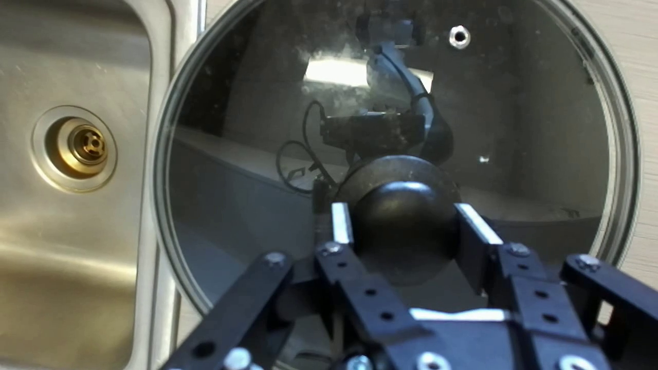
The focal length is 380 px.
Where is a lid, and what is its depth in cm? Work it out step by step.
Position in the image: (323, 85)
Edges: (154, 164), (630, 107)
Size in the image = √((630 − 154)² + (164 − 107)²) = 479 px
Actual size ≈ 25.0 cm
Depth = focal length × actual size ÷ size in the image = 380 × 25.0 ÷ 479 = 19.8 cm
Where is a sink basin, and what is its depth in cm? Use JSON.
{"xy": [88, 57], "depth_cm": 46.4}
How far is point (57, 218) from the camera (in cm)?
52.9
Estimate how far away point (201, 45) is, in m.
0.19
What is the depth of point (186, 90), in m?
0.20
